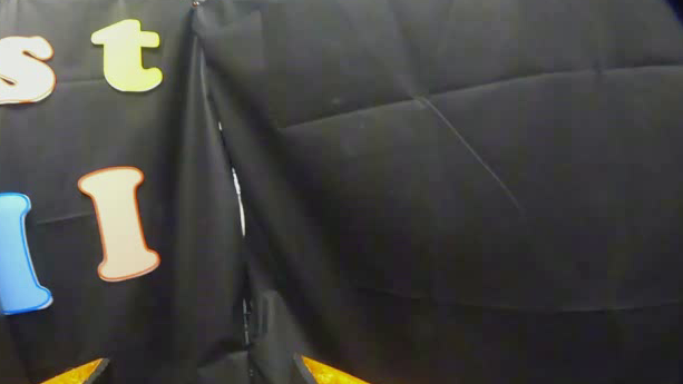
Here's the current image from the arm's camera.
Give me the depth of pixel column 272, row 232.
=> 83.0 cm, roughly.
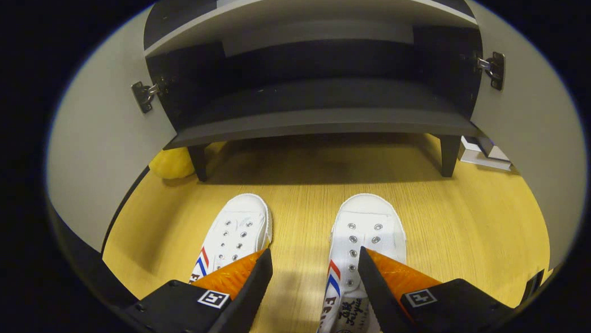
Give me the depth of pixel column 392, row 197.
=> 22.7 cm, roughly.
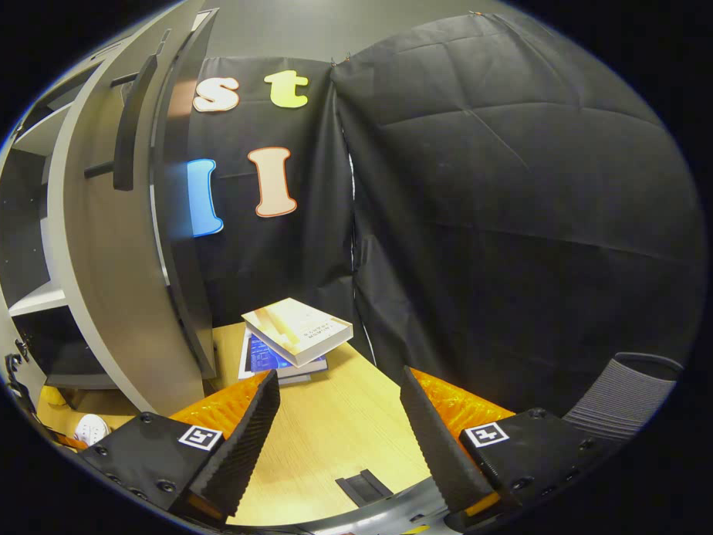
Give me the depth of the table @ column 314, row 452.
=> 30.3 cm, roughly.
